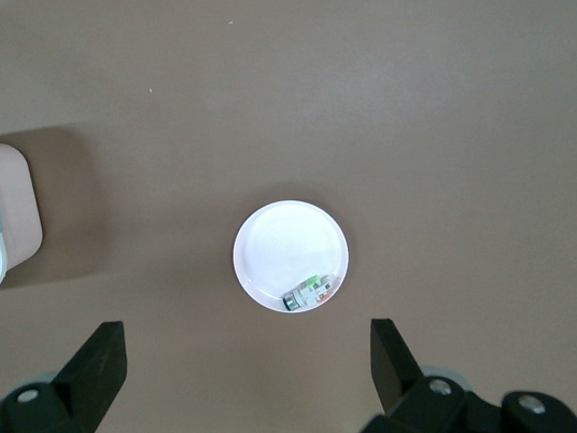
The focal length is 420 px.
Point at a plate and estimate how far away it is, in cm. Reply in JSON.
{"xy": [289, 243], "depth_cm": 67.4}
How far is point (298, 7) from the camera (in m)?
0.644
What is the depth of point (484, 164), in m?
0.650
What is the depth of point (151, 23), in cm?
65.9
